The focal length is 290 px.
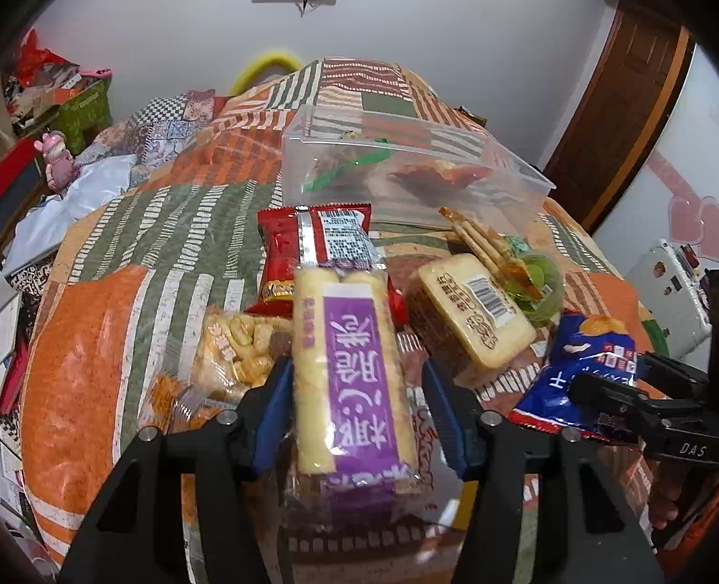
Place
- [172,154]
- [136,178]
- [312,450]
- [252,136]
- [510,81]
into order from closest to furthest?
[312,450] < [252,136] < [136,178] < [172,154] < [510,81]

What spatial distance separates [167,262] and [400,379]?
0.615 feet

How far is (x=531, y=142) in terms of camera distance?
1761 mm

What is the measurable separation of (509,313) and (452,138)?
12.78 inches

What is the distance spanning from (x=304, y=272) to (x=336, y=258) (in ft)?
0.13

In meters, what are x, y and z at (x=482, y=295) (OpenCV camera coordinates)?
(0.072, 0.002, 0.157)

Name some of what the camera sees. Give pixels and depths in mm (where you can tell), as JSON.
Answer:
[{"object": "long glossy purple-labelled wafer pack", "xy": [351, 377], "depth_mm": 101}, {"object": "clear plastic bin", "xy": [406, 195]}]

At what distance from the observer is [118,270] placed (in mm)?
165

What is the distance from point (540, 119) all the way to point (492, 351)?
7.847 ft

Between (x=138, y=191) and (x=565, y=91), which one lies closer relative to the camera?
(x=138, y=191)

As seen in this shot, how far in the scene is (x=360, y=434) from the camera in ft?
0.29

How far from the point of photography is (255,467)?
6.2 centimetres

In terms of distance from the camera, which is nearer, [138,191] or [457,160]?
[457,160]

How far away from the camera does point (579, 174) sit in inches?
60.34

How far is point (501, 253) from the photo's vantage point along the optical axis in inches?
7.20

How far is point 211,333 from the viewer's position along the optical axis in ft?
0.43

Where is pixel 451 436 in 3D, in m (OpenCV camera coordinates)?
(0.028, 0.044, 0.076)

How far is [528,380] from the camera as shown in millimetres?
161
